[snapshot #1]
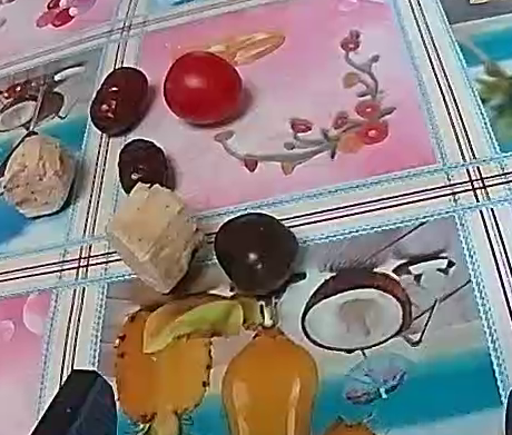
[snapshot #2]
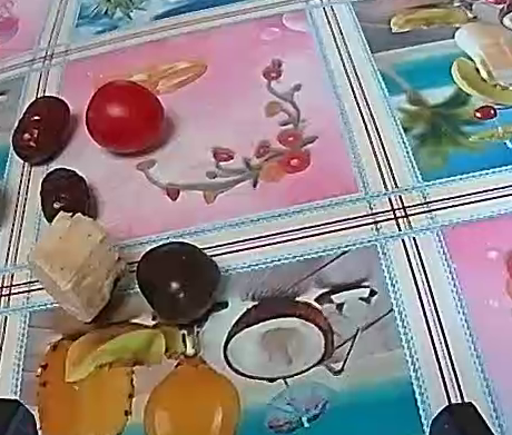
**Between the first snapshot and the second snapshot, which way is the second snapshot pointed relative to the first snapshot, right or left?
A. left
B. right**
B. right

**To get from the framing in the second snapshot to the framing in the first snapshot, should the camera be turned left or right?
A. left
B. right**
A. left

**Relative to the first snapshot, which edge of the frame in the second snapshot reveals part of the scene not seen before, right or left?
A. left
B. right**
B. right

